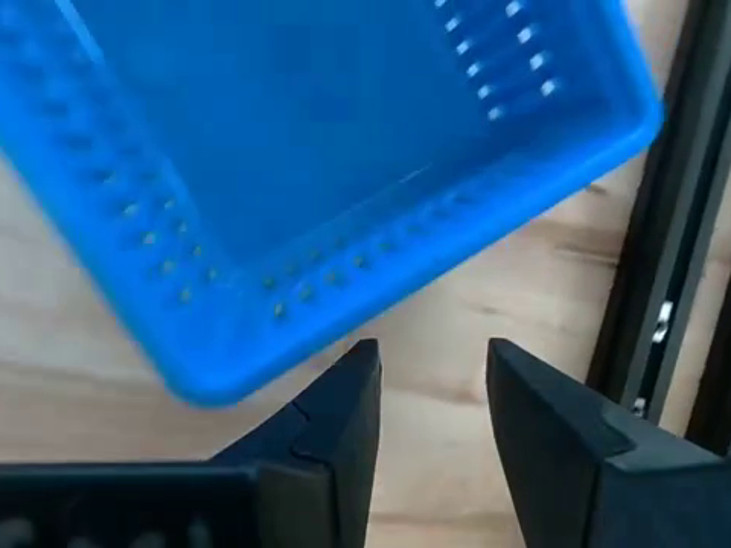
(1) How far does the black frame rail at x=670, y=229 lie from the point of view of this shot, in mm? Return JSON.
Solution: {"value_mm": 179}
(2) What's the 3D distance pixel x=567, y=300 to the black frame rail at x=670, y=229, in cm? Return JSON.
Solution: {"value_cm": 4.6}
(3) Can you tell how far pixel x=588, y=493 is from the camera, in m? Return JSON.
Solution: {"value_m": 0.062}
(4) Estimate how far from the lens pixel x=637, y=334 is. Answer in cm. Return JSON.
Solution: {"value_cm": 18.1}
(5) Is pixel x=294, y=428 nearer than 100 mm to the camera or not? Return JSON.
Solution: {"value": true}
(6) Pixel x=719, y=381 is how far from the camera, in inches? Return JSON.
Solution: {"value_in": 7.6}
